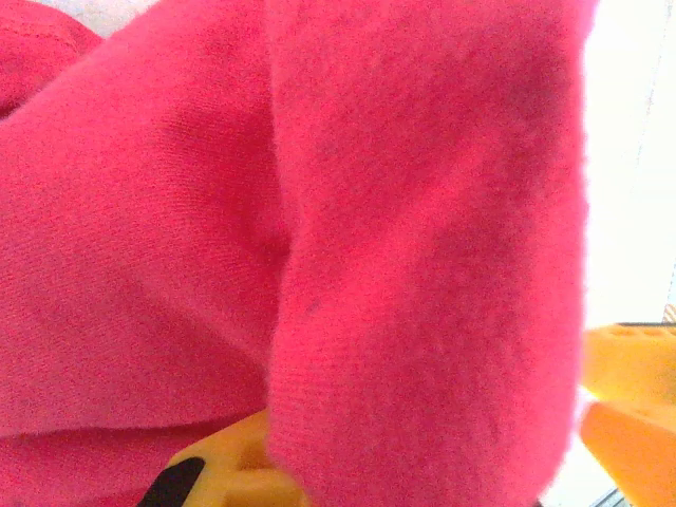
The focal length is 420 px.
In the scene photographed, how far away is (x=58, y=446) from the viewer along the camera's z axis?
0.118m

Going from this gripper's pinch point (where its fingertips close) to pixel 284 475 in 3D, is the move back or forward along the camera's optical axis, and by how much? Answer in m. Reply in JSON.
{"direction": "back", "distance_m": 0.035}

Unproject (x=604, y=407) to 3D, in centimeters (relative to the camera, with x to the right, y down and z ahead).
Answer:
(9.1, 5.1, 13.6)

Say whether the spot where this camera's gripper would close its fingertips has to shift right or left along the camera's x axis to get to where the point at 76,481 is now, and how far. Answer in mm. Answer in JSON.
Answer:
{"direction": "left", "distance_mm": 75}

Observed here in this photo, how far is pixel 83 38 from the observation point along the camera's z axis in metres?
0.136

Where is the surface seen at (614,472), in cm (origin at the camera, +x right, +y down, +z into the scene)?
(9.0, 6.9, 13.1)

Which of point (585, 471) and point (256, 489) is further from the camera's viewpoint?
point (585, 471)

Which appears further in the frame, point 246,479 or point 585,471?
point 585,471

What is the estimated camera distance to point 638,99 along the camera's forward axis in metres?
0.423

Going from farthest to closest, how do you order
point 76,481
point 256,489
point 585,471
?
point 585,471 > point 76,481 > point 256,489

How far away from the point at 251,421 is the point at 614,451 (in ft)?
0.408

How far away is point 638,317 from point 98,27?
64.7 centimetres

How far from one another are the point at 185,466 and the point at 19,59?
5.32 inches

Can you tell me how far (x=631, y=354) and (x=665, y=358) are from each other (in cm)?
1.3

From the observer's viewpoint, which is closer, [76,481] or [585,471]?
[76,481]

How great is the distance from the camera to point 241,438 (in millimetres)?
69

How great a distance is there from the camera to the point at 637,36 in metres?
0.397

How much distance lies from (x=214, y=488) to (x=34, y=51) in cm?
14.2

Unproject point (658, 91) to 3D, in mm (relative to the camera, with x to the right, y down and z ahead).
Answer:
(343, -172, 432)

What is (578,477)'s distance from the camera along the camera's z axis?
1.691ft

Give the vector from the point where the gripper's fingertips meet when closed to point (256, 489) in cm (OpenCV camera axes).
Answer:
(-1.1, -0.2, -3.5)

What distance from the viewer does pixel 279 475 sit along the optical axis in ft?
0.192

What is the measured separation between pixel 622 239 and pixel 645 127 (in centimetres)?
12.2

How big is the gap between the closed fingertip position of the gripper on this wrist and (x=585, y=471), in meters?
0.593

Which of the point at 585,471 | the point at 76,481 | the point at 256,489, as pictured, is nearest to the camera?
the point at 256,489

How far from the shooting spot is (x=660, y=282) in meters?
0.567

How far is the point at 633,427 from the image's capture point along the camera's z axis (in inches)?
5.02
